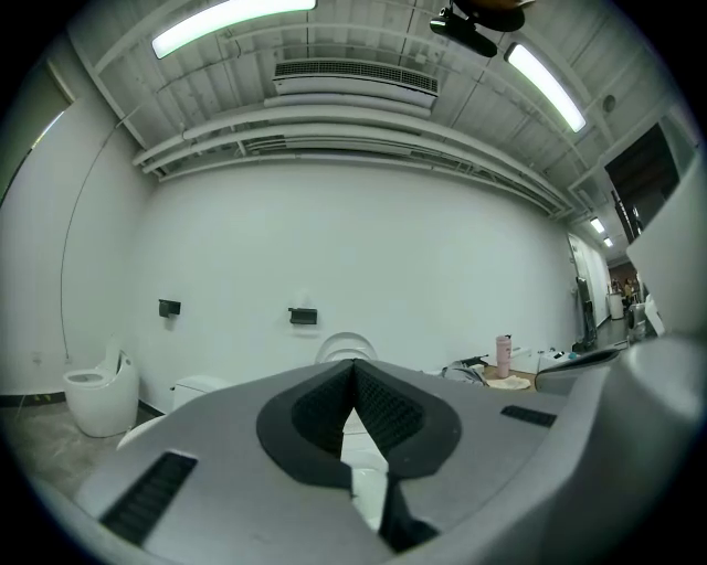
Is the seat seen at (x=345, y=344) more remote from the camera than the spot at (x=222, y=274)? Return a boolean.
false
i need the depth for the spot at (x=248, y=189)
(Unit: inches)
The spot at (x=248, y=189) sits about 49.3 in away.
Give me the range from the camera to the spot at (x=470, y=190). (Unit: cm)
The spot at (x=470, y=190) sits about 152.9 cm away.
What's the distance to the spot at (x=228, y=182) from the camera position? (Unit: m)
It's 1.260 m away.
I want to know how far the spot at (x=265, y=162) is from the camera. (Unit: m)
Roughly 1.352 m from the viewpoint.
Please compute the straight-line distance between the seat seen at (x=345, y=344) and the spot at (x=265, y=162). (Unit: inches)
~71.4 in
